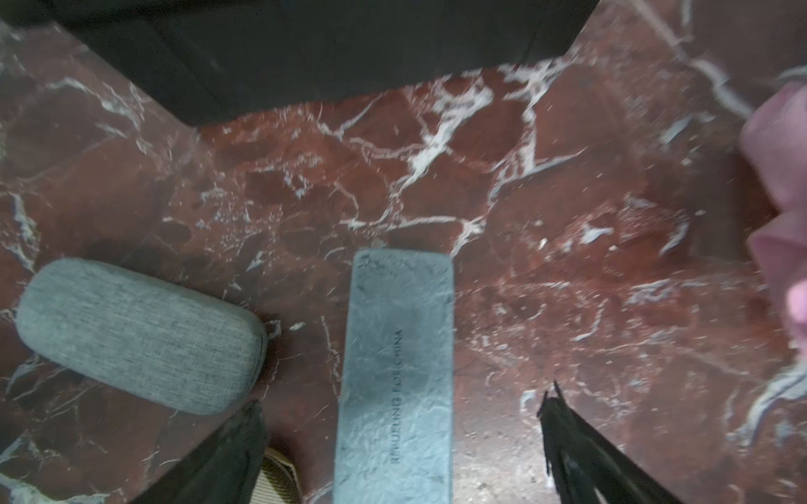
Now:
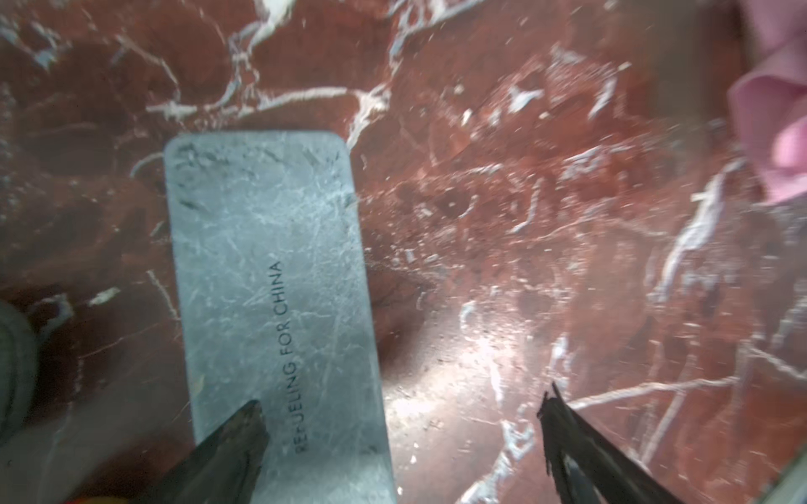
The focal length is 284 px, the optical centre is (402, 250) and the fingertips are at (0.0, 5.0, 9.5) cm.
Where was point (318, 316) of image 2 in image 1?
[419, 371]
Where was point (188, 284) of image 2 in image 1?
[352, 333]
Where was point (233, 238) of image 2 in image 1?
[379, 311]
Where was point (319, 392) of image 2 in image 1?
[411, 424]
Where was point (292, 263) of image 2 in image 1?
[408, 333]
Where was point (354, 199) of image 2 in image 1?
[452, 298]
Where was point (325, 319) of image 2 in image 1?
[423, 375]
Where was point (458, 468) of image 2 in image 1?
out of view
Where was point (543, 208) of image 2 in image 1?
[607, 325]
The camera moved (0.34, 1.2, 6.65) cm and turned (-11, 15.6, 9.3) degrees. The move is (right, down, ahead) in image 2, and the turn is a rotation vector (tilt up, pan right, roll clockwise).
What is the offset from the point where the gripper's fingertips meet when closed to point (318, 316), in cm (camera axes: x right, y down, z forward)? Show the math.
Same point in image 1: (419, 371)
Lens distortion: small
Without the rotation = (419, 371) rotated by (11, -15.6, -9.3) degrees = (357, 314)
Parallax in x = 357 − 318 = 39 px
Pixels from centre = 357 − 402 = -45 px
Depth = (focal length × move right − pixels from centre × move ahead) ÷ parallax = (284 × 0.34 − (-45) × 6.65) ÷ 39 = (96.56 − (-299.25)) ÷ 39 = 395.81 ÷ 39 = 10.1 cm
Right of the camera ≈ -3.0 cm
Down from the camera ≈ 2.2 cm
From the fingertips = (right, down, depth) − fingertips = (-3.0, 2.2, 10.1) − (0.0, 5.0, 9.5) = (-3.0, -2.8, 0.6) cm
Between the fingers? no
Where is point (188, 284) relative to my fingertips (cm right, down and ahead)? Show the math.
Same point in image 1: (352, 333)
Lens distortion: small
Without the rotation = (352, 333) rotated by (11, -15.6, -9.3) degrees = (281, 294)
Parallax in x = 281 − 188 = 93 px
Pixels from centre = 281 − 402 = -121 px
Depth = (focal length × move right − pixels from centre × move ahead) ÷ parallax = (284 × 0.34 − (-121) × 6.65) ÷ 93 = (96.56 − (-804.65)) ÷ 93 = 901.21 ÷ 93 = 9.7 cm
Right of the camera = (x − centre x) × depth ÷ focal length = (188 − 402) × 9.7 ÷ 284 = -7.3 cm
Down from the camera = (y − centre y) × depth ÷ focal length = (284 − 250) × 9.7 ÷ 284 = 1.2 cm
From the fingertips = (right, down, depth) − fingertips = (-7.3, 1.2, 9.7) − (0.0, 5.0, 9.5) = (-7.3, -3.8, 0.2) cm
Between the fingers? no
